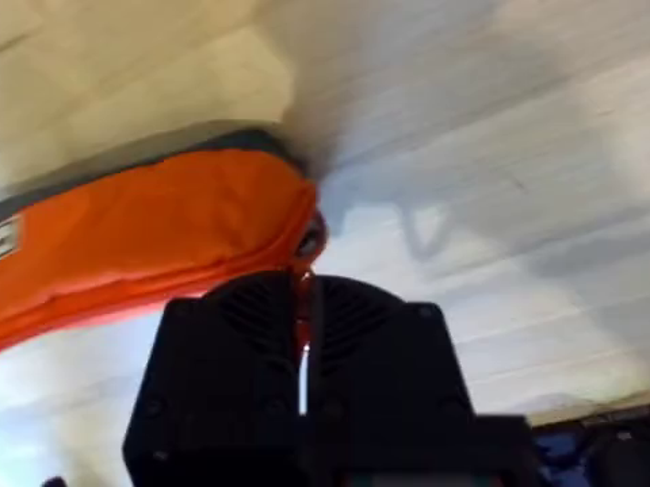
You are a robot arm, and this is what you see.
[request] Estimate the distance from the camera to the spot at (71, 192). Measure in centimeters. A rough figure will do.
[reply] 26
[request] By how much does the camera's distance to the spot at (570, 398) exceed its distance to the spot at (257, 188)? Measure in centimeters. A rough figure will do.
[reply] 14
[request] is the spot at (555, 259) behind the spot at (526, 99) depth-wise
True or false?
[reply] True.
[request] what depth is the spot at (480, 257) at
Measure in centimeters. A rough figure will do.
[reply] 30
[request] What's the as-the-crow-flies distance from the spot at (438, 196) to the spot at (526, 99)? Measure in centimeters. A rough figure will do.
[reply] 7
